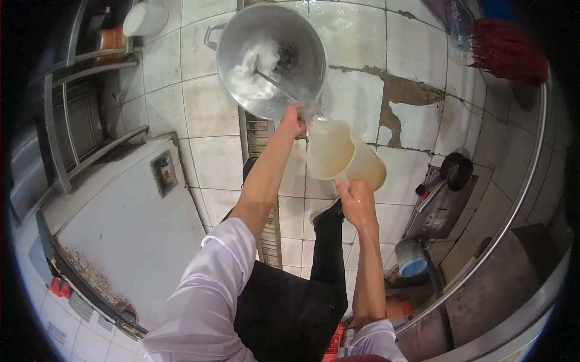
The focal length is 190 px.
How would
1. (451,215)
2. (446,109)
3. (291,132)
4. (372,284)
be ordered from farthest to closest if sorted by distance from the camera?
(451,215) → (446,109) → (291,132) → (372,284)

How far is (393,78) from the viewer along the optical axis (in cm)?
56.2

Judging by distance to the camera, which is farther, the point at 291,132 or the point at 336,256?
the point at 336,256

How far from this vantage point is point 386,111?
25.35 inches

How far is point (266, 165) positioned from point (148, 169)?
59.3 cm

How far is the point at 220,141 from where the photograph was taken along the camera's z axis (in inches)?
32.33

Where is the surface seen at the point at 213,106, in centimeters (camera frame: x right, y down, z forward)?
(-36.8, -36.9, 73.0)

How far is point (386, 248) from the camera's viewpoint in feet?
3.466

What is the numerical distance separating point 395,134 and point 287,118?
0.483 meters

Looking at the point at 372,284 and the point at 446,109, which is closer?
the point at 372,284

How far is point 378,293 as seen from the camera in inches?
12.69

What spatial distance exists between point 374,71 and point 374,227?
59.2 cm

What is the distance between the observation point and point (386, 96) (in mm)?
607

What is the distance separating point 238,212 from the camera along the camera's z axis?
0.332 meters

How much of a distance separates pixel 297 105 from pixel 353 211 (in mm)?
376

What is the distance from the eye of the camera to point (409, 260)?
2.867ft

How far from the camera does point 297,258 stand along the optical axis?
1.175 m

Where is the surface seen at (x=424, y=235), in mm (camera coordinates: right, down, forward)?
(810, 293, 924)

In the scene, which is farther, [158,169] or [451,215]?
[451,215]

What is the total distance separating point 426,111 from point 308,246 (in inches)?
38.72

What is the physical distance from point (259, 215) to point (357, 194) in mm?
195

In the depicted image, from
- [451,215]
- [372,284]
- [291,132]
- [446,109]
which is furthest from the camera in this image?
[451,215]

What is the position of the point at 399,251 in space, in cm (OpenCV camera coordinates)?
(64.2, 38.5, 95.8)
